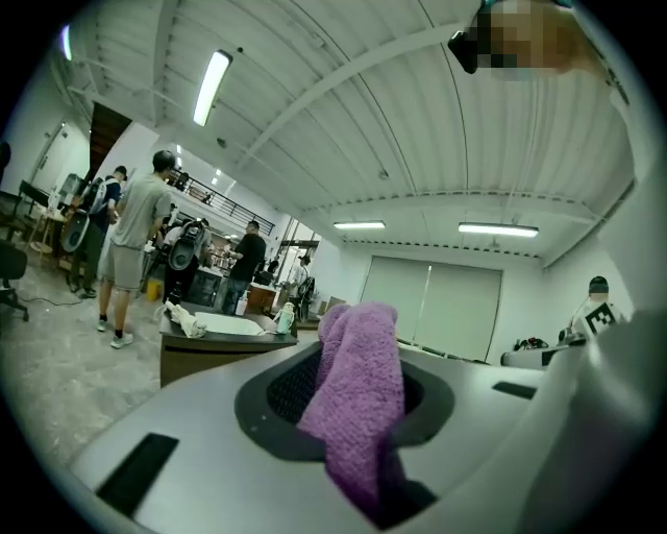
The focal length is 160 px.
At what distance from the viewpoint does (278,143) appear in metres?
1.893

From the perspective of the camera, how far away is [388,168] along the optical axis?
1.861 m

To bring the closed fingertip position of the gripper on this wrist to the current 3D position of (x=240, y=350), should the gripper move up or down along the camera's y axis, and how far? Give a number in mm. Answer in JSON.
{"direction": "down", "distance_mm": 401}

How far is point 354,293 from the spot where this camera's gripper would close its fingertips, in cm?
459.2

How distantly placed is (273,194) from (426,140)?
310.9cm

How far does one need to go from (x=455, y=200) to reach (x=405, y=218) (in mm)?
1138

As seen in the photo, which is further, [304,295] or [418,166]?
[304,295]

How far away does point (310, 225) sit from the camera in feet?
13.767

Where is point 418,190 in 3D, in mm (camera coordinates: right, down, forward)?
(1211, -1103, 2036)

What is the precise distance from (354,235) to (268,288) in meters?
2.777

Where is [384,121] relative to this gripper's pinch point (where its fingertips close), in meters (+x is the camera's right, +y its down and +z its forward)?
(0.481, -1.521, 1.126)

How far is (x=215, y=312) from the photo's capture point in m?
0.900

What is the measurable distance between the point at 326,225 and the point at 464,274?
3794 mm

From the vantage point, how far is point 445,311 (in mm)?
3121

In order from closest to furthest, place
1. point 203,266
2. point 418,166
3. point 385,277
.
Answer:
point 418,166 → point 203,266 → point 385,277

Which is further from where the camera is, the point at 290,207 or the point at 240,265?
the point at 290,207

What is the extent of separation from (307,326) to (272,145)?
12.562ft

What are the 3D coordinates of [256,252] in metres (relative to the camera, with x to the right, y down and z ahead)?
(-1.106, -0.171, 2.059)

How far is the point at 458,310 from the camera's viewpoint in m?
2.956

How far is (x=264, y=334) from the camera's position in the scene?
35.43 inches

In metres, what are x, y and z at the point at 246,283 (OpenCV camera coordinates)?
(-1.249, 0.252, 2.015)

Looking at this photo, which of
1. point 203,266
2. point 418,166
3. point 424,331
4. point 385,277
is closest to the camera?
point 418,166

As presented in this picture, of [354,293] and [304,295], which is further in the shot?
[354,293]

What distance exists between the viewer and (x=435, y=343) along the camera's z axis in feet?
9.913

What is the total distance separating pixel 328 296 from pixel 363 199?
3.275 meters

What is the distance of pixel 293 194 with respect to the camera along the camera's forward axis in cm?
327.0

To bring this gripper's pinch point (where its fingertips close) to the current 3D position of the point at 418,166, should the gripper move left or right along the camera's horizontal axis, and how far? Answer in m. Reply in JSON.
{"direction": "right", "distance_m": 1.016}
